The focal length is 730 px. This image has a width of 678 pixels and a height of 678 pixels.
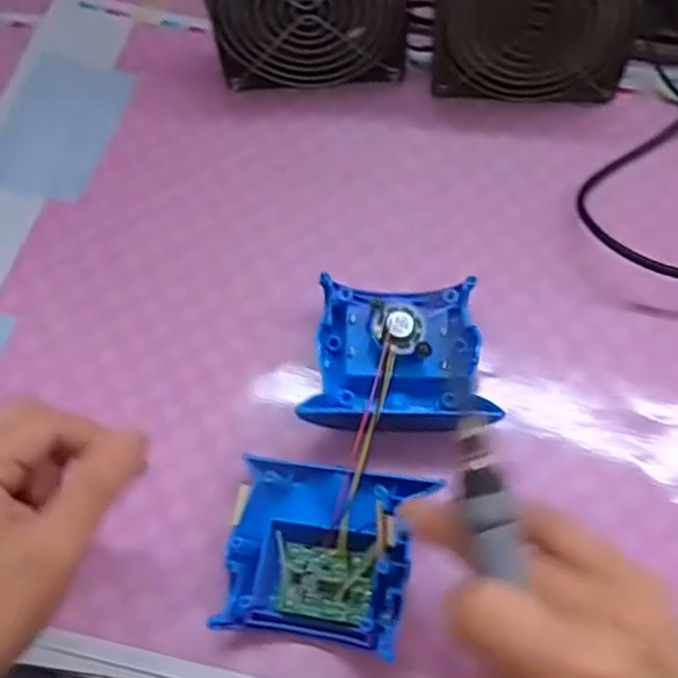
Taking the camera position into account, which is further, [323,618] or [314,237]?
[314,237]

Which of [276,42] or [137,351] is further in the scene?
[276,42]

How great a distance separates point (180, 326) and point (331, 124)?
0.169 metres

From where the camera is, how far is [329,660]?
32.4 centimetres

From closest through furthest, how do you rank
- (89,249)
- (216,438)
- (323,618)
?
(323,618)
(216,438)
(89,249)

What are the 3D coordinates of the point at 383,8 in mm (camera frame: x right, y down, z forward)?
(27, -200, 440)

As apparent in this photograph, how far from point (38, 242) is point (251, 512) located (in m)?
0.222

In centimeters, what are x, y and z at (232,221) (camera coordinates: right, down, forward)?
(-6.4, -7.1, 44.2)

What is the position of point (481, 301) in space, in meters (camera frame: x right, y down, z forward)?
(0.079, -0.021, 0.401)

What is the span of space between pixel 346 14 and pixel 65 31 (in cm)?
20.3

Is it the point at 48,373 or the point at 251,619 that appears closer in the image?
the point at 251,619

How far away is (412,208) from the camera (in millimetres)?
440

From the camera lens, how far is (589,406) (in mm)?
373

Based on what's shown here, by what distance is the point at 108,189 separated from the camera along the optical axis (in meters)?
0.453

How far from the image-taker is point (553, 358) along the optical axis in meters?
0.386

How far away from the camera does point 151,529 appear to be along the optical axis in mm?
361

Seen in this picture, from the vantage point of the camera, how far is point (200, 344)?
406 millimetres

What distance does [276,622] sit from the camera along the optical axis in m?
0.321

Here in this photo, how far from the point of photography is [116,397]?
1.276 ft

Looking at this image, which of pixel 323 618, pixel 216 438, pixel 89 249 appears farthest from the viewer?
pixel 89 249

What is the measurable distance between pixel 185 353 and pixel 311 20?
0.216 metres

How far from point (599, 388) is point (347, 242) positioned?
167mm

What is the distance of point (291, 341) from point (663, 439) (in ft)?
0.663
